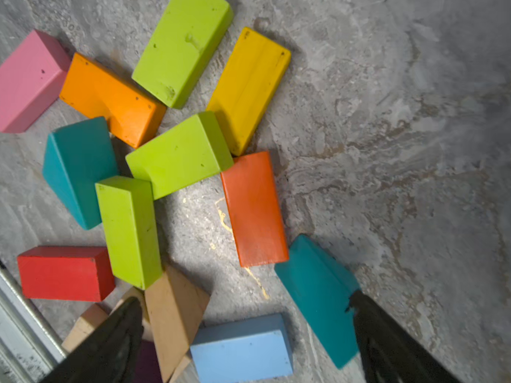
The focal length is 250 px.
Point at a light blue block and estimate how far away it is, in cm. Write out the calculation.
Pixel: (241, 349)
Opposite edges: (193, 362), (288, 342)
Apparent size = sqrt((288 - 193)^2 + (362 - 342)^2) = 97 px
Physical size: about 6.2 cm
Depth = focal length * physical size / apparent size = 250 * 6.2 / 97 = 16.0 cm
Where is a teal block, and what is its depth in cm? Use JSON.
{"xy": [320, 298], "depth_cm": 13.3}
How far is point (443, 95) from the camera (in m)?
0.136
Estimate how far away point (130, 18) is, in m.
0.153
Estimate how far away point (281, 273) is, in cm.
14.9
